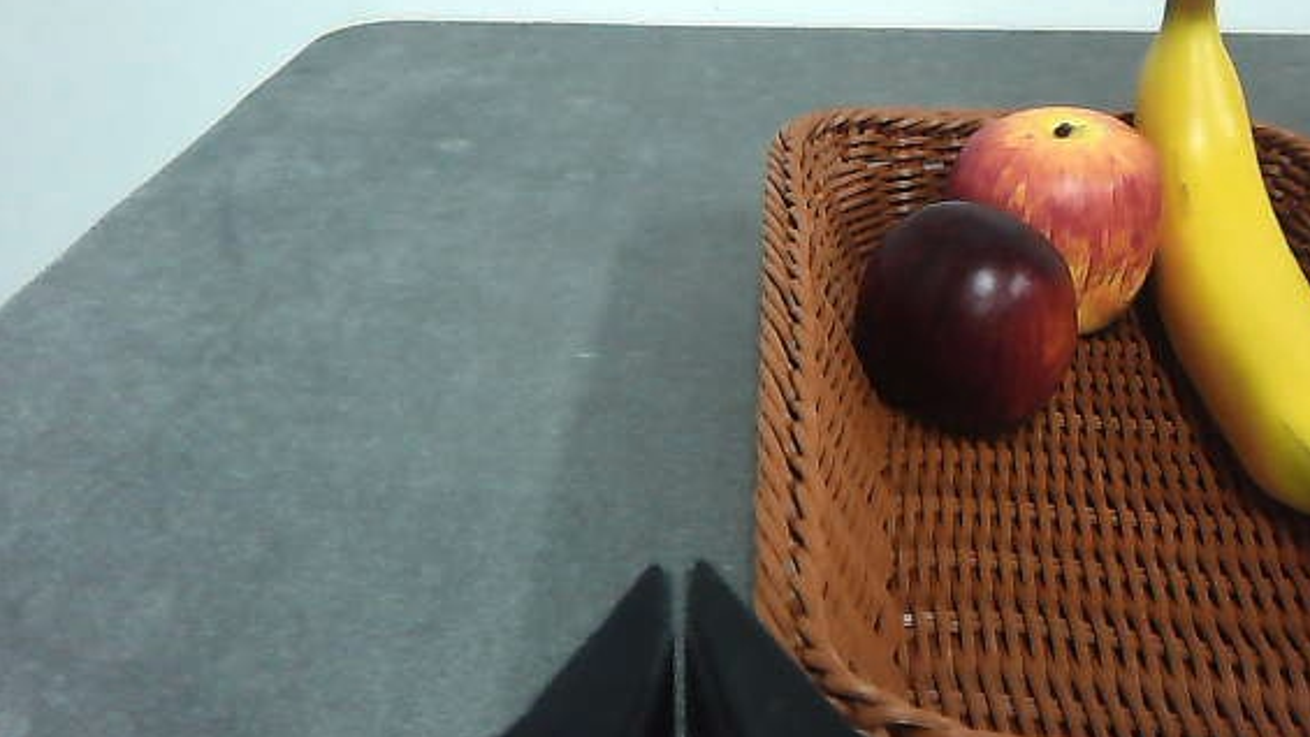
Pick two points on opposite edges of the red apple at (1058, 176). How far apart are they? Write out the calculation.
Actual size ~ 6.9 cm
Edge pixels: (1003, 116), (1148, 272)
Size in pixels = sqrt((1148 - 1003)**2 + (272 - 116)**2) = 213 px
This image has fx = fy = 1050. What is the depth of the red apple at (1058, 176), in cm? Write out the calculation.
Depth = focal length * actual size / size in pixels = 1050 * 6.9 / 213 = 34.0 cm
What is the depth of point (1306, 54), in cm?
64.4
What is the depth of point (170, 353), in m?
0.367
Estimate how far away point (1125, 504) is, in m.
0.293
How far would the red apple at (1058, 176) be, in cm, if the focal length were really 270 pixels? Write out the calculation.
Depth = focal length * actual size / size in pixels = 270 * 6.9 / 213 = 8.7 cm
